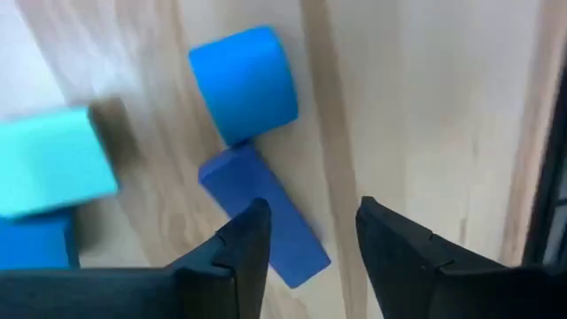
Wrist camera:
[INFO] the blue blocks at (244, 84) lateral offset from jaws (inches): left by 1.0
